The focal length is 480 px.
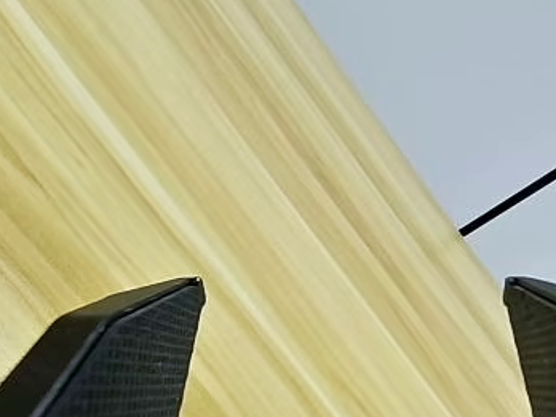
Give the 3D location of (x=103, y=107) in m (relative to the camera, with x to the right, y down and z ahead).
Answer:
(-0.107, -0.061, 0.338)

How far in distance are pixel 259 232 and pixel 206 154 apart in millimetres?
71

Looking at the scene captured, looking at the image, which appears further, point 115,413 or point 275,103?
point 275,103

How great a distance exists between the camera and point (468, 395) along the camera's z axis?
44.1cm

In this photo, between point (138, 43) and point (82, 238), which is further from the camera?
point (138, 43)

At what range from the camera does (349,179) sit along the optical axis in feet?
1.760

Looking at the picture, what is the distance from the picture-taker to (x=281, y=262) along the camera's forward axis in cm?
36.5

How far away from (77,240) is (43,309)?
0.043m

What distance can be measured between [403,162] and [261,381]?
502mm

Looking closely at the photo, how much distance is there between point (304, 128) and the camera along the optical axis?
1.738 ft

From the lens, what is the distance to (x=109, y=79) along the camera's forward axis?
0.361 m

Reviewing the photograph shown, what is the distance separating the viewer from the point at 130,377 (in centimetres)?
7.8

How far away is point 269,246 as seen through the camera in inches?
14.45

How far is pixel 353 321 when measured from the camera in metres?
0.382

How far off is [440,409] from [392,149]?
41.2cm

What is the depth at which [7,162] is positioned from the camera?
0.879 feet

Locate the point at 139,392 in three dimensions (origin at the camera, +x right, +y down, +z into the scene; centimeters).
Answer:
(-2.2, 3.0, 8.1)

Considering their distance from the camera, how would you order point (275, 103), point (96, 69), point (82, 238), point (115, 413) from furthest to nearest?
1. point (275, 103)
2. point (96, 69)
3. point (82, 238)
4. point (115, 413)

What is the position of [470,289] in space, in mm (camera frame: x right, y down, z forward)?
(255, 107, 607)

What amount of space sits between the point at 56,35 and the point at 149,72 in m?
0.064

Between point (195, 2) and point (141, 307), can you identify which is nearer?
point (141, 307)

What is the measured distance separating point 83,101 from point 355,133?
14.72 inches

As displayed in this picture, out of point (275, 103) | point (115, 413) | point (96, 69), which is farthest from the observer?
point (275, 103)
